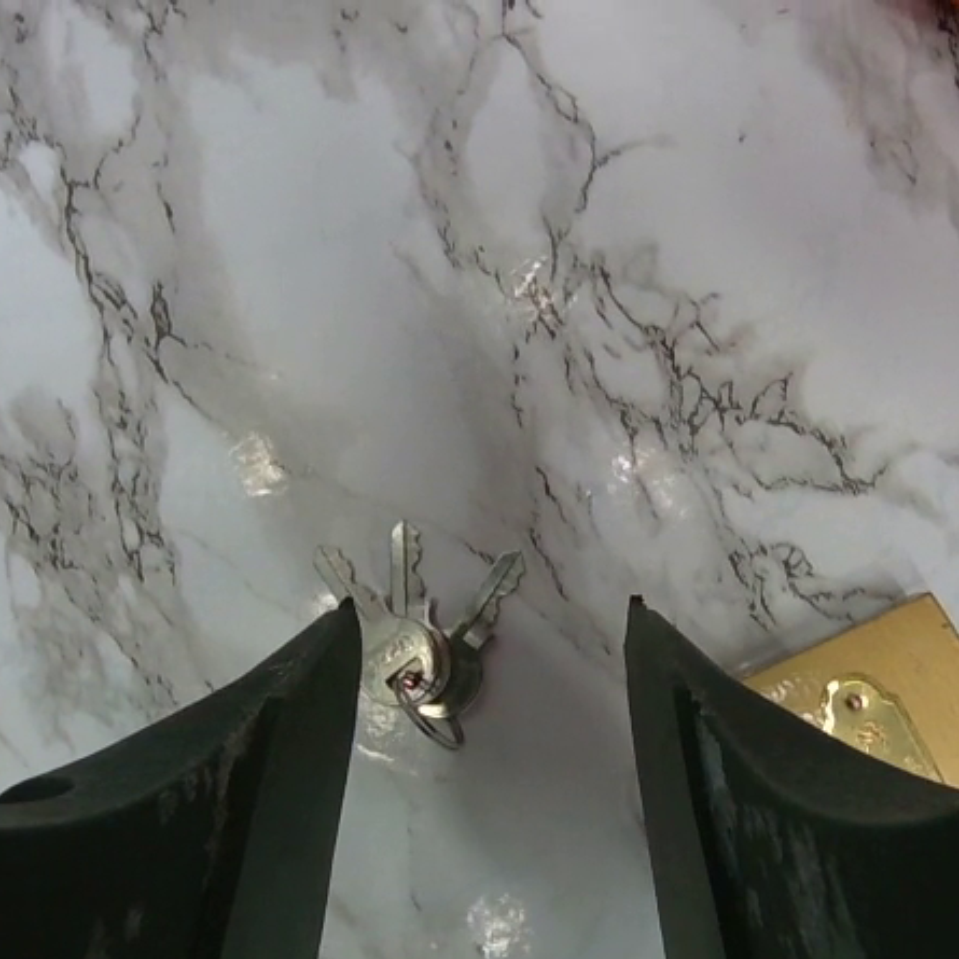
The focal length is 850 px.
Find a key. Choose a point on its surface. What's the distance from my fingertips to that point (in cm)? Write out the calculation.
Where the fingertips would meet: at (490, 634), depth ≈ 14.9 cm
Key: at (473, 630), depth ≈ 18.6 cm
Ahead = object depth − fingertip depth = 18.6 − 14.9 = 3.7 cm
Right of the fingertips ≈ -0.5 cm
Down from the fingertips ≈ 0.4 cm
Total distance = √(ahead² + right² + down²) = √(3.7² + (-0.5)² + 0.4²) = 3.8 cm
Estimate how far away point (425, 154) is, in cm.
20.0
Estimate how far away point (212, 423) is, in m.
0.198
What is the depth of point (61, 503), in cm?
20.0
